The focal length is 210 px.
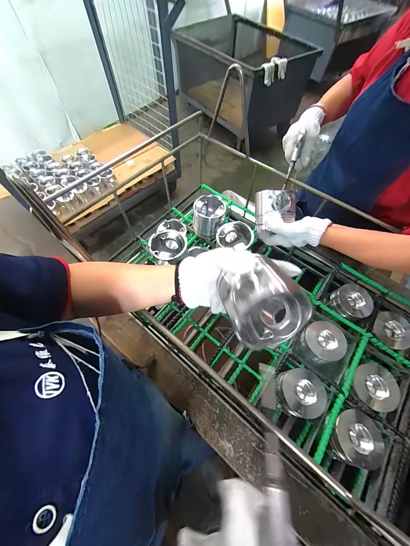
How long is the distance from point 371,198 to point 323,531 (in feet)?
2.203

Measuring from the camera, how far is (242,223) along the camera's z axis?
0.544m

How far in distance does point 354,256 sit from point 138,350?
1.795ft

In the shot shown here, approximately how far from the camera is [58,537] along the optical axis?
11.8 cm

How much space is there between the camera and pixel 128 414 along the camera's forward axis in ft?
0.676

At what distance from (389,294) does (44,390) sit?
2.447ft

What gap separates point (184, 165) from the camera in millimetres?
1958

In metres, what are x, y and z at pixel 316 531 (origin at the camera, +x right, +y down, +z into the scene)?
(0.207, 0.480, 0.383)

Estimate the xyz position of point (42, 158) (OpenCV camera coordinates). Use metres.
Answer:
(-1.101, -0.779, 1.399)

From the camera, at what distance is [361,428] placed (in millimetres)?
418

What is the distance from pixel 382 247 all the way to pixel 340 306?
0.222 m

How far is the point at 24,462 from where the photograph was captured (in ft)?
0.424

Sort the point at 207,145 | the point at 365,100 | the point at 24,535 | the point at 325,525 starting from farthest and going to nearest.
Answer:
the point at 207,145
the point at 365,100
the point at 325,525
the point at 24,535

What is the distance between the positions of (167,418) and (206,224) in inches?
18.31

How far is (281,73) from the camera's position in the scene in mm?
1586

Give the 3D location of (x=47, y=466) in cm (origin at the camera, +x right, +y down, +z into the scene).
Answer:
(-10.4, 12.8, 13.6)

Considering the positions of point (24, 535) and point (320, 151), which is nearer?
point (24, 535)

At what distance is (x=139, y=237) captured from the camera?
63.3 centimetres

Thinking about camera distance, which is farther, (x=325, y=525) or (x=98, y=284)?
(x=325, y=525)

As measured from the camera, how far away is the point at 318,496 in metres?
0.407

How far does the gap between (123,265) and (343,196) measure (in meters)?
0.513

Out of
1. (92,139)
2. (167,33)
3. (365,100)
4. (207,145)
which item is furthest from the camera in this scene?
(207,145)

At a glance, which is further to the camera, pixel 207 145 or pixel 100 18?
pixel 207 145
